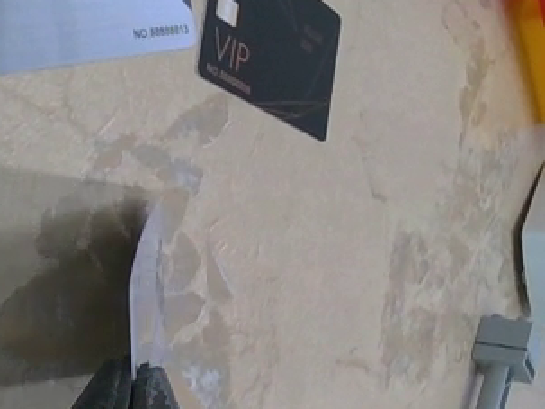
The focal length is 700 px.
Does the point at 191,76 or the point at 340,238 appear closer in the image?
the point at 191,76

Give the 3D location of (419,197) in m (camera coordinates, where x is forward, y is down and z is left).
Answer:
(0.383, -0.003, -0.076)

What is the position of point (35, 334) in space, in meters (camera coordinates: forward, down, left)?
(0.175, 0.034, 0.062)

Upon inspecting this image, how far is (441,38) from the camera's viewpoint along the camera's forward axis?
39.9cm

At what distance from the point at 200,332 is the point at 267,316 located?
1.55 inches

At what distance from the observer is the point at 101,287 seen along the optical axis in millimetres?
195

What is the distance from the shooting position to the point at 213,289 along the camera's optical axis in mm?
238

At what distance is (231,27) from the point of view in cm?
24.3

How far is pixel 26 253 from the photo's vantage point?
0.566 ft

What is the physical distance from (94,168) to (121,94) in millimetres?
24

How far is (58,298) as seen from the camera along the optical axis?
0.18 meters

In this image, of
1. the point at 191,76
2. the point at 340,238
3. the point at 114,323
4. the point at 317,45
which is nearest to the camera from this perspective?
the point at 114,323

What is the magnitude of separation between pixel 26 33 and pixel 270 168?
0.376ft

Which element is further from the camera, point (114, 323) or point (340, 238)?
point (340, 238)

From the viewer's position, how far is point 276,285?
0.27 m

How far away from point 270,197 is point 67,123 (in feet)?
0.33

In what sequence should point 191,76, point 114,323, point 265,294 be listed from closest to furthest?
point 114,323 → point 191,76 → point 265,294

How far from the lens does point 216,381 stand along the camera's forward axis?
241mm

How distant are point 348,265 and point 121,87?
154 mm

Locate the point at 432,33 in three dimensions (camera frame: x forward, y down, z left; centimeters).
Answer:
(38.7, -8.8, -8.1)

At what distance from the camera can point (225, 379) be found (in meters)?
0.24

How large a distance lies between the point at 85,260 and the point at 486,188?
34.0cm

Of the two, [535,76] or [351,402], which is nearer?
[351,402]
